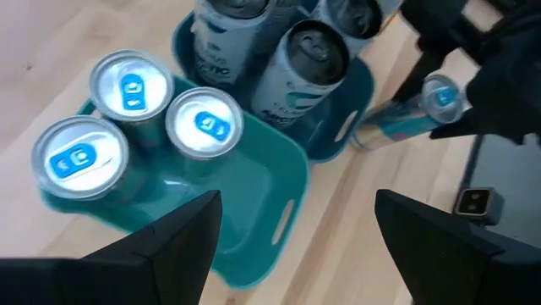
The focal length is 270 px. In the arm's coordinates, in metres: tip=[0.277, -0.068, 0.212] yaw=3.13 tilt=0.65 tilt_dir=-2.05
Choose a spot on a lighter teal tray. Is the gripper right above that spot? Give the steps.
Lighter teal tray: pixel (254, 213)
Spot straight below the gripper: (219, 212)
Gap right in the picture ≈ 0.042 m
Gap up in the picture ≈ -0.001 m
Picture right, in the arm's axes = (cos(yaw), sin(yaw)) = (cos(3.13), sin(3.13)) = (-1.000, 0.012)
Picture up, in the arm's axes = (-sin(yaw), cos(yaw)) = (-0.012, -1.000)
Move = gap right × picture right + gap up × picture up = 0.042 × (-1.000, 0.012) + (-0.001) × (-0.012, -1.000) = (-0.042, 0.002) m
Goal = tip + move = (0.277, -0.068) + (-0.042, 0.002) = (0.235, -0.066) m
Length of the move = √((-0.042)² + 0.002²) = 0.042 m
Lined up (within 0.02 m)? 0.042 ≥ 0.02, so no
